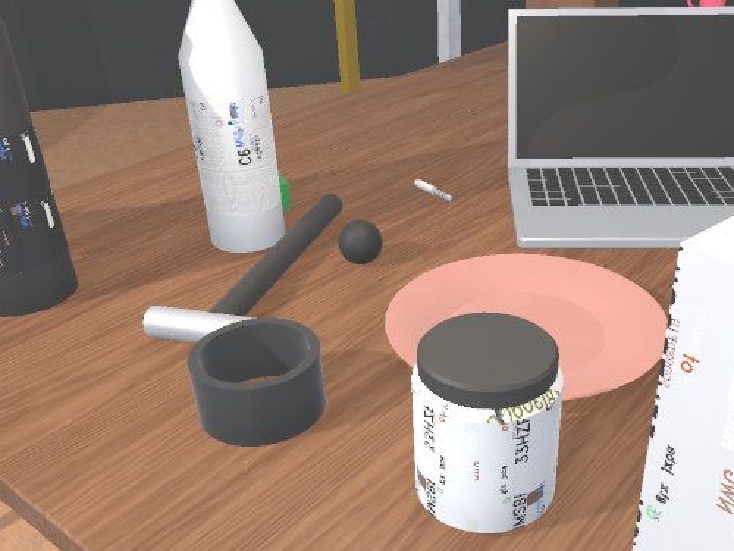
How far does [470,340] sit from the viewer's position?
0.455 metres

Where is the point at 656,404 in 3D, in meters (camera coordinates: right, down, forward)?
(0.133, 0.059, 0.354)

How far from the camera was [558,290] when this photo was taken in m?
0.703

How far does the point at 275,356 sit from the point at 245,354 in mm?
22

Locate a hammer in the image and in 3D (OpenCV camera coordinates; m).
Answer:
(248,285), at (-0.102, 0.010, 0.708)

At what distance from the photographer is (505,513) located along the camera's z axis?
449 mm

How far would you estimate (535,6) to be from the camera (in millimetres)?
1734

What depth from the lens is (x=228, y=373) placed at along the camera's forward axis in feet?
2.002

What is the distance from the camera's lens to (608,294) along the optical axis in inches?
26.78

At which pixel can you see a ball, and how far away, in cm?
(360, 241), 75.7 cm

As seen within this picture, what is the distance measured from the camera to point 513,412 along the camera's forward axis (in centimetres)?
42.0

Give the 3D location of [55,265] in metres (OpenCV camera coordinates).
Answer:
(-0.274, -0.008, 0.738)

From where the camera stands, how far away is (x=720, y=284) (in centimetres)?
30.7

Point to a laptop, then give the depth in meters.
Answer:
(633,124), 0.945 meters
